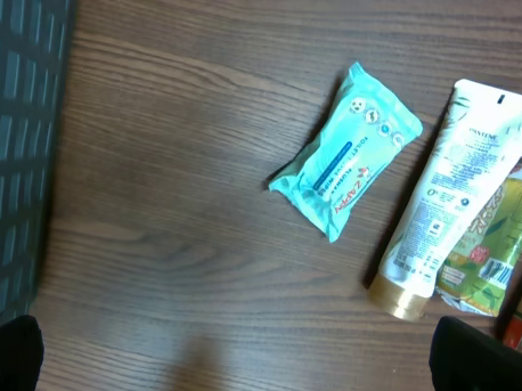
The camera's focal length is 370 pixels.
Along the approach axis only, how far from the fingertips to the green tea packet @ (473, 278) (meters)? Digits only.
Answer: 0.18
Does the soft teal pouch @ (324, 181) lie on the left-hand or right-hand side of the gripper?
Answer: right
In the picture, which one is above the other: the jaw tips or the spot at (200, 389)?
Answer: The jaw tips
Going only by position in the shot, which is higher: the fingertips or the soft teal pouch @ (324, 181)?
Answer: The soft teal pouch @ (324, 181)
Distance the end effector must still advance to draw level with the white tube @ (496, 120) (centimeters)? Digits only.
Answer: 24
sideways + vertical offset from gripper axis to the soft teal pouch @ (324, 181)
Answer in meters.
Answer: right 0.08, then down 0.05
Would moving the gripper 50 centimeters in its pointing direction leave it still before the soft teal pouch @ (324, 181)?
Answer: No
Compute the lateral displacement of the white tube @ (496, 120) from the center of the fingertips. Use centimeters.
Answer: right 22
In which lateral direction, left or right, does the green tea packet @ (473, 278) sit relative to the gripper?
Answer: right
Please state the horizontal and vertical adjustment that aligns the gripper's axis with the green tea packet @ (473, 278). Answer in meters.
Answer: right 0.20, then down 0.12
